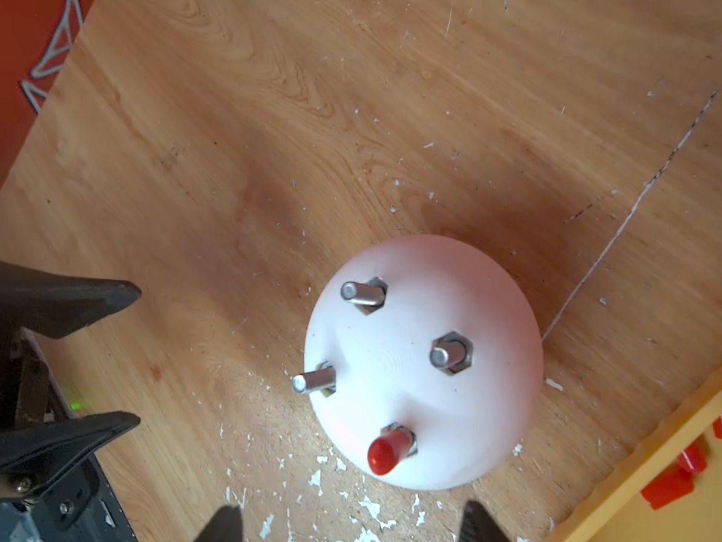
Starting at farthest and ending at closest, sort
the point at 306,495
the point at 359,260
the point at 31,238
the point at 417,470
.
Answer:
the point at 31,238 > the point at 306,495 > the point at 359,260 > the point at 417,470

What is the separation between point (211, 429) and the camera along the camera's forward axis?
13.45 inches

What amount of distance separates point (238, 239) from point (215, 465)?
181mm

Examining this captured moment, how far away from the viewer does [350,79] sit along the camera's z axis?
322 millimetres

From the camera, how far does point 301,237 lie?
32.5 centimetres

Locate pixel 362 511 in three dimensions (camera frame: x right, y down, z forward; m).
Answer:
(0.000, 0.159, 0.281)

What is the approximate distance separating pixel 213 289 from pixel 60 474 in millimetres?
179

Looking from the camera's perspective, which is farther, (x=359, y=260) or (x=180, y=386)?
(x=180, y=386)

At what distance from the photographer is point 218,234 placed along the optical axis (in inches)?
14.18

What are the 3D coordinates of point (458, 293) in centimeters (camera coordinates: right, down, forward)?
(3.9, 0.9, 16.7)

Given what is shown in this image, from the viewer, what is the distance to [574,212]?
250mm

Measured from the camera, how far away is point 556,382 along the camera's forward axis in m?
0.24

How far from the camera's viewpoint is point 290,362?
0.32 metres

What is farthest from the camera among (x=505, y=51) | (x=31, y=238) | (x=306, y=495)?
(x=31, y=238)

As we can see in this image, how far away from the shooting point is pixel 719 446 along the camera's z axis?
208mm

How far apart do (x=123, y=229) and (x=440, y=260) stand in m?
0.36

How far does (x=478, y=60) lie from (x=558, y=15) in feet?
0.17

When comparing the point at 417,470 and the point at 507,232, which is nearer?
the point at 417,470

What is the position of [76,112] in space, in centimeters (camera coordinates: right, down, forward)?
(-32.3, -16.7, 46.2)

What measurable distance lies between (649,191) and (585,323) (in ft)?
0.25

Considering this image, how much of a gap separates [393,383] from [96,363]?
15.01 inches

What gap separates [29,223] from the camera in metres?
0.48

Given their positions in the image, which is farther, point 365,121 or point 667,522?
point 365,121
